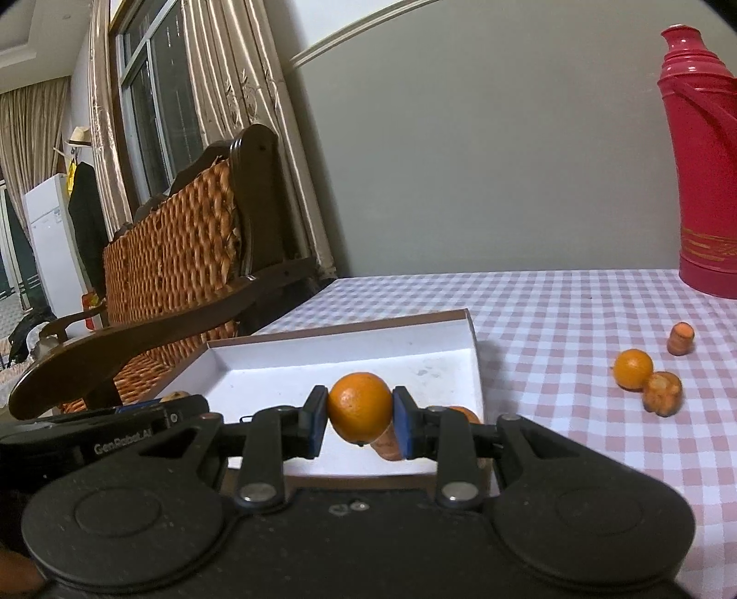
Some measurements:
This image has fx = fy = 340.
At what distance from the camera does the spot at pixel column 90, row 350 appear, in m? Estimated at 0.371 m.
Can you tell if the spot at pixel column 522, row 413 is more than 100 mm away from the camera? yes
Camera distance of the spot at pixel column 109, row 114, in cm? Its depth is about 138.0 cm.
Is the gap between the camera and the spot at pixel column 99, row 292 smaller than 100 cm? no
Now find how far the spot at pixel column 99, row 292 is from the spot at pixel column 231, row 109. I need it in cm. Just about 177.0 cm.
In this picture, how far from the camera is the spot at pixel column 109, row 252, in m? Maybe 1.474 m.
